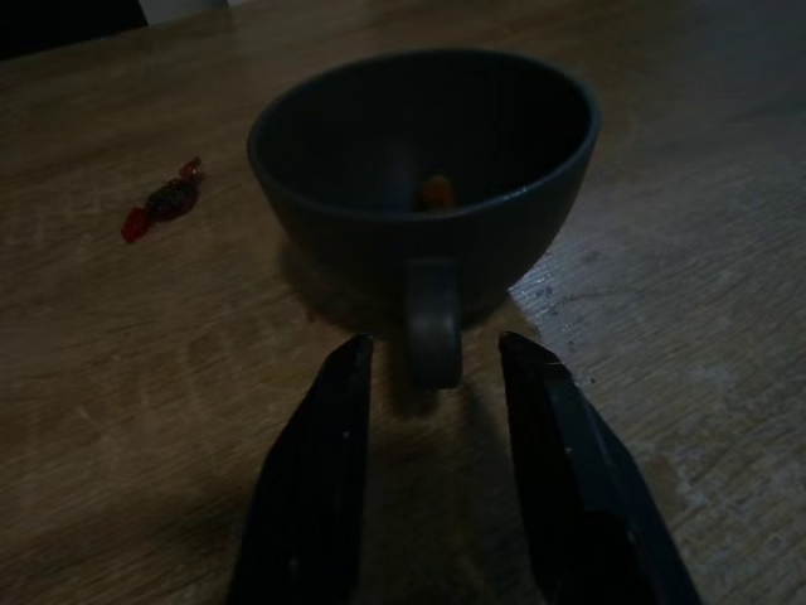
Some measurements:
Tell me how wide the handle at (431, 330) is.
12 millimetres
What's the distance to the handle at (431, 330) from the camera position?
106 millimetres
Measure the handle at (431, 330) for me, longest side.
29 millimetres
